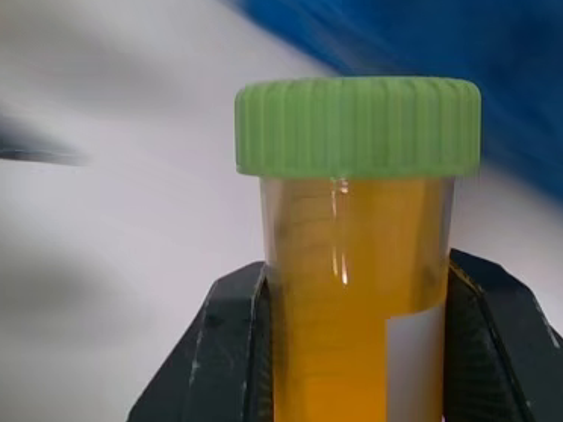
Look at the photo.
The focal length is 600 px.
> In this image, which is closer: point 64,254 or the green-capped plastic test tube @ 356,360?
The green-capped plastic test tube @ 356,360
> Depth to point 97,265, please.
8 inches
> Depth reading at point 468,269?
3 inches
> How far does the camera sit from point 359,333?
3 inches
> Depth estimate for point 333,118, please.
3 inches
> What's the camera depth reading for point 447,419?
3 inches
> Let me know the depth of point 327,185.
3 inches
